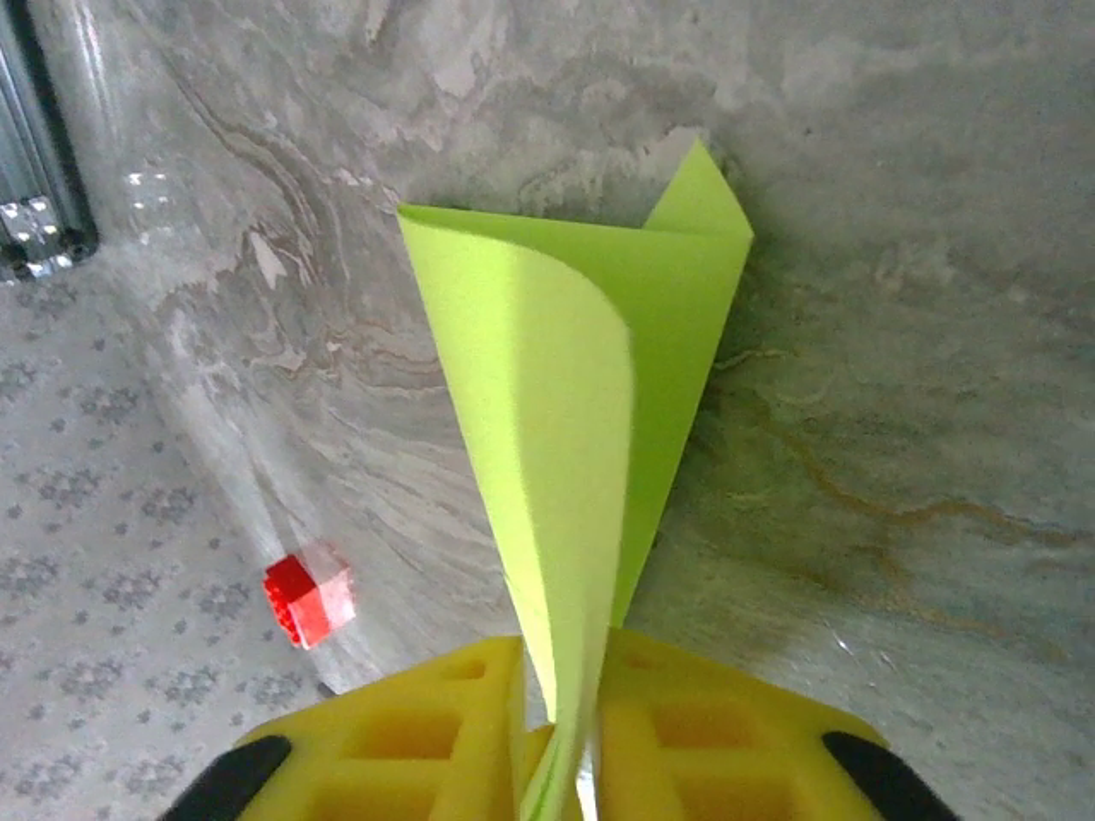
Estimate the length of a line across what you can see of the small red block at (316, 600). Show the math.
Real span ≈ 5.9 cm
Edge pixels: (287, 556), (336, 630)
Apparent span = √((336 − 287)² + (630 − 556)²) = 89 px
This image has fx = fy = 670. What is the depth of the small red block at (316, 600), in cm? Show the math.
Depth = focal length × real span / apparent span = 670 × 5.9 / 89 = 44.4 cm
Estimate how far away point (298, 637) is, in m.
0.43
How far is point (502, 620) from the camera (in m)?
0.20
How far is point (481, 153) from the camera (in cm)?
10.8
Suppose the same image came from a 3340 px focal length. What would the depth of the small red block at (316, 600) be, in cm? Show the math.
Depth = focal length × real span / apparent span = 3340 × 5.9 / 89 = 221.4 cm
